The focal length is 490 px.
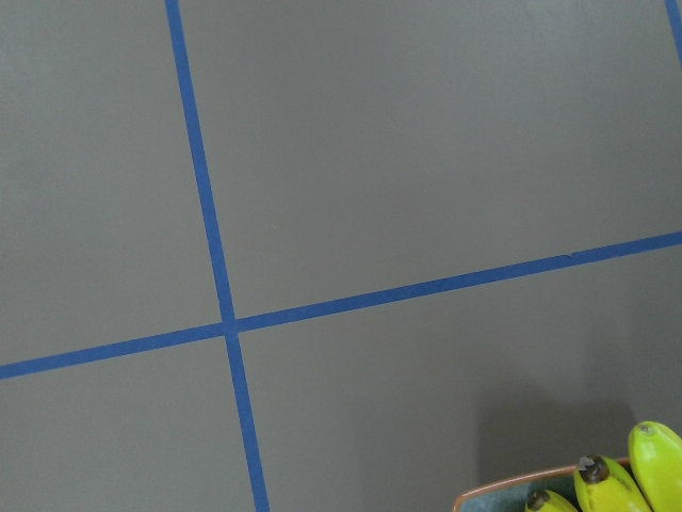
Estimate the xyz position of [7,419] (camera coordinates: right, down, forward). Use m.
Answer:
(-0.249, 0.121, 0.368)

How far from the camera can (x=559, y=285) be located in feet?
1.27

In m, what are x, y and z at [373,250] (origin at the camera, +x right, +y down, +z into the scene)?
(0.025, -0.006, 0.386)

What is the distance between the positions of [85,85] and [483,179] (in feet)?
1.05

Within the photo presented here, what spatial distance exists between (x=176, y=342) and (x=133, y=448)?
0.275ft

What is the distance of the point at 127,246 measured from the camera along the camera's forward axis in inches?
14.96

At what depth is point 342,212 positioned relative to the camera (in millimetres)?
387

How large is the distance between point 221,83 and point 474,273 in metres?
0.25

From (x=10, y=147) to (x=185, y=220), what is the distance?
14.8cm

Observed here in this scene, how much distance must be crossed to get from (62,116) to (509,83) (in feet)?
1.17

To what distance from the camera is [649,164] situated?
15.65 inches

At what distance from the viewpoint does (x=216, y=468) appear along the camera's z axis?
0.37 metres

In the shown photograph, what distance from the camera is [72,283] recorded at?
377mm

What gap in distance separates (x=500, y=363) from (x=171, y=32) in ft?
1.20

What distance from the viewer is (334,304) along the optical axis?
1.253 ft

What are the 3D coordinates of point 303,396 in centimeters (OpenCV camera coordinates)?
(-2.9, 10.5, 37.6)

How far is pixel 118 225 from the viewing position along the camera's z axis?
1.250 feet

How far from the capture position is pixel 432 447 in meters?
0.38
